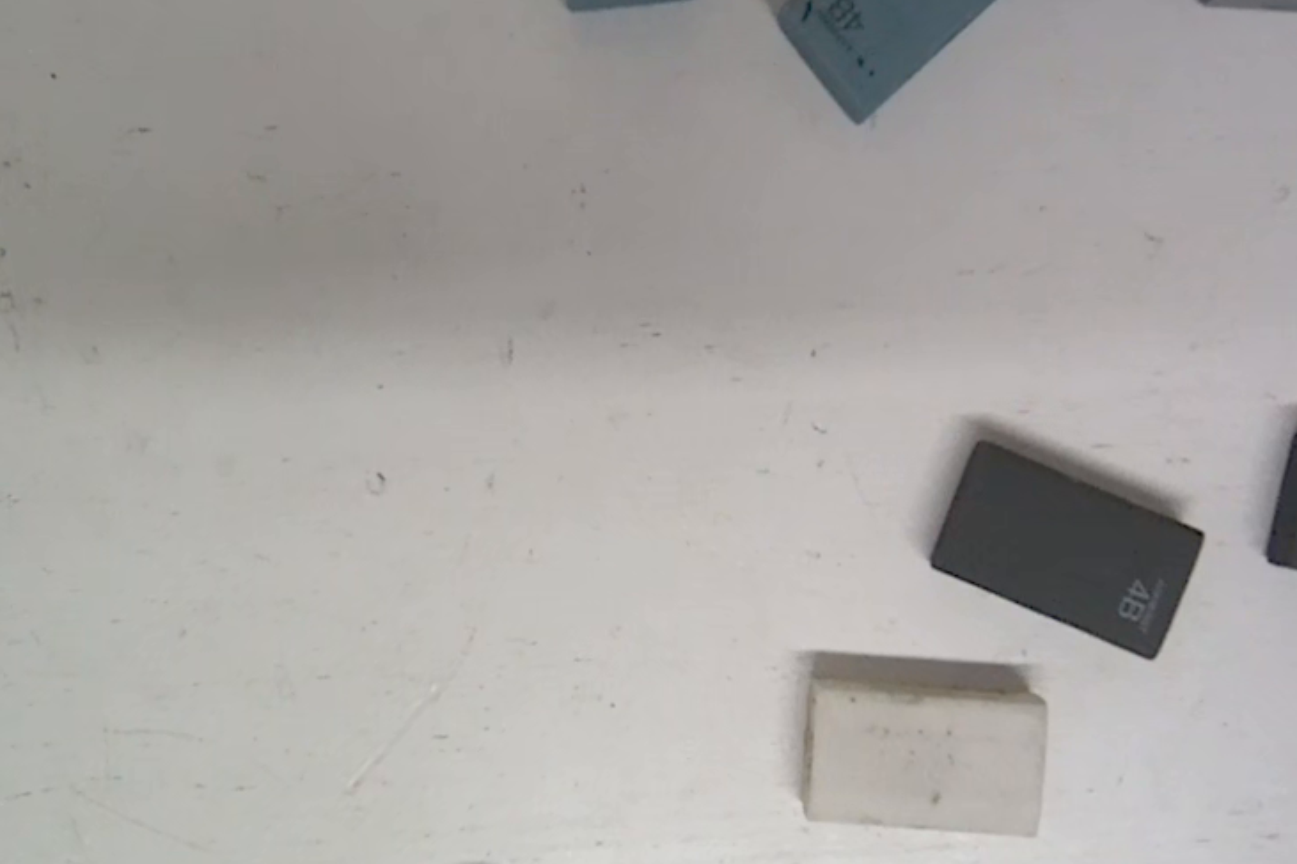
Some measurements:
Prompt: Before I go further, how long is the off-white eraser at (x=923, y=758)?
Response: It's 4.5cm long.

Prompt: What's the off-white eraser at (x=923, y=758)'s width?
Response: About 2.5cm, judging by the image.

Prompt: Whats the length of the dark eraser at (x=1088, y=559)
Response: I'd put the dark eraser at (x=1088, y=559) at 4.5cm.

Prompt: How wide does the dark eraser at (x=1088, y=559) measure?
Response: It measures about 2.4cm.

